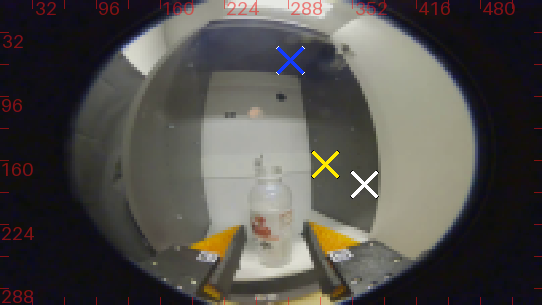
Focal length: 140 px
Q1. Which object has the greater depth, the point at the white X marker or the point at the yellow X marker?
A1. the point at the yellow X marker

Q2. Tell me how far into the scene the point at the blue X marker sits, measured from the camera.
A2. approximately 41.1 cm

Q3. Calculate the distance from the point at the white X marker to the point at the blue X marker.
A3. approximately 54.8 cm

